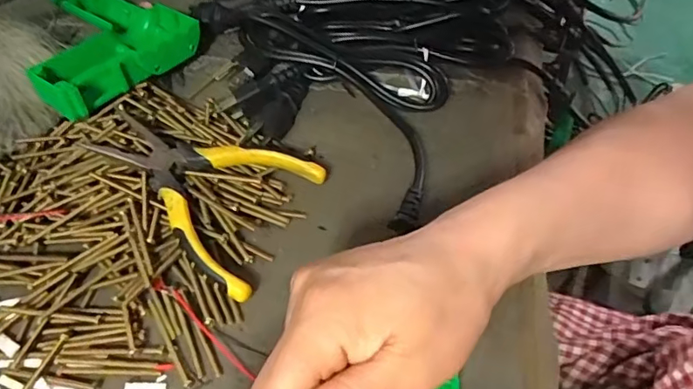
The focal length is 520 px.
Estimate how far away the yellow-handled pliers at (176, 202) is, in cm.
33.5
